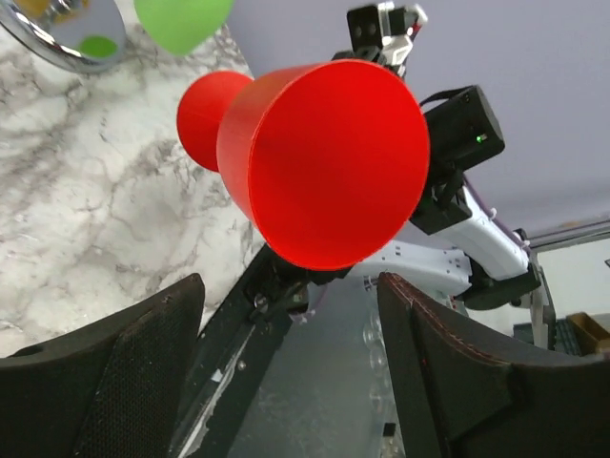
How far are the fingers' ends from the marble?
0.328 meters
